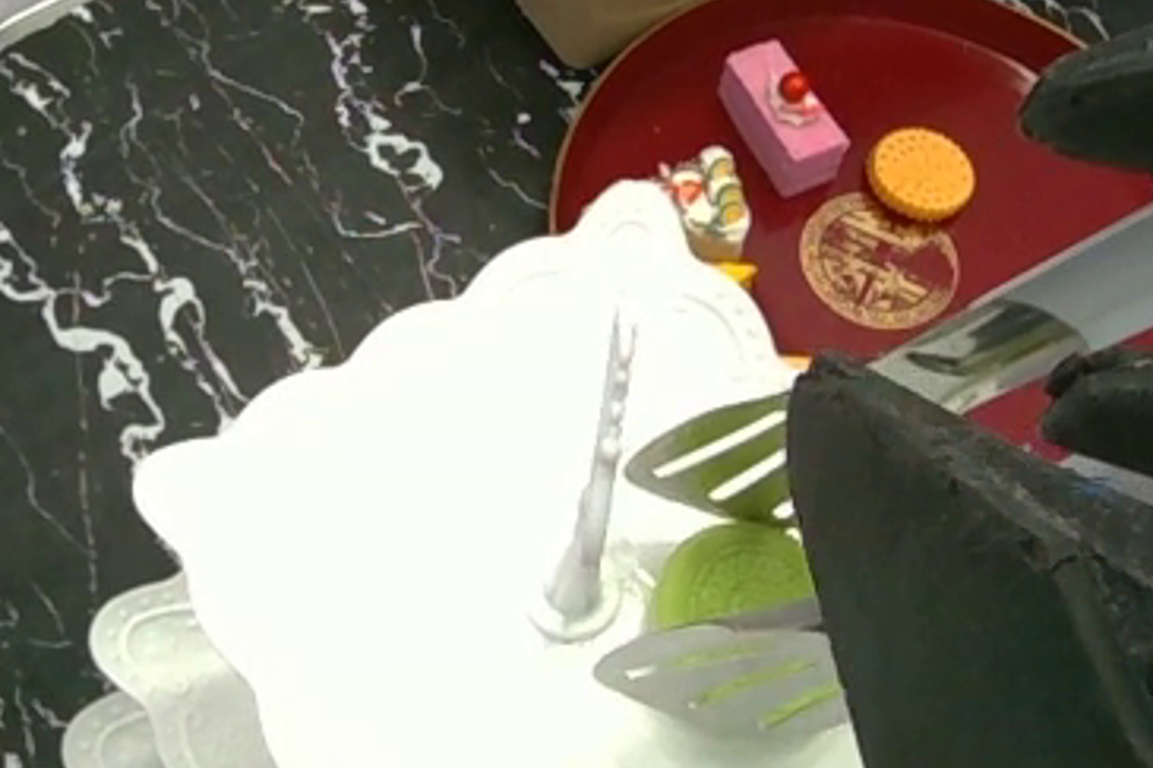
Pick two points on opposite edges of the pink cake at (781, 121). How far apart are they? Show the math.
Actual span: about 7.4 cm
Opposite edges: (733, 54), (825, 182)
Apparent span = sqrt((825 - 733)^2 + (182 - 54)^2) = 158 px
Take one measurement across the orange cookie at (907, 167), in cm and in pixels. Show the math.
Actual span: about 4.8 cm
Opposite edges: (873, 150), (969, 198)
Apparent span = sqrt((969 - 873)^2 + (198 - 150)^2) = 107 px
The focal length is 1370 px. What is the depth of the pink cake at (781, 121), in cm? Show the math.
Distance from the camera = focal length * actual span / apparent span = 1370 * 7.4 / 158 = 64.2 cm
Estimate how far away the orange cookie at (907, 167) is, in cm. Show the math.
Distance from the camera = focal length * actual span / apparent span = 1370 * 4.8 / 107 = 61.5 cm
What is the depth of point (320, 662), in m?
0.286
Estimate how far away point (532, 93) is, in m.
0.681
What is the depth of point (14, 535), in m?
0.574
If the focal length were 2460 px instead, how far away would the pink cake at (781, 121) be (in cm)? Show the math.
Distance from the camera = focal length * actual span / apparent span = 2460 * 7.4 / 158 = 115.2 cm
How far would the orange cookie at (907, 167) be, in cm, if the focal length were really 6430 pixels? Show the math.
Distance from the camera = focal length * actual span / apparent span = 6430 * 4.8 / 107 = 288.4 cm
